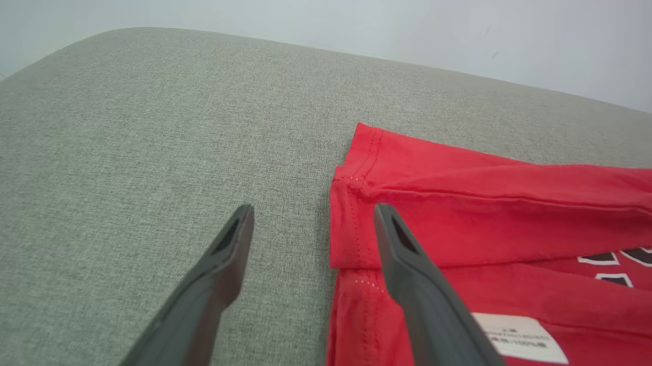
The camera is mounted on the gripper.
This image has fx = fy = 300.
<question>So how far away from us is the red cloth at pixel (472, 229) in this picture?</question>
<answer>About 6 inches</answer>
<question>Quick one: depth of pixel (61, 109)?</question>
<answer>About 8 inches</answer>
<question>So which is further, pixel (582, 322) or pixel (16, 176)?</question>
<answer>Pixel (16, 176)</answer>
<question>In this picture, how far from the camera is pixel (254, 182)?</question>
<answer>About 7 inches</answer>
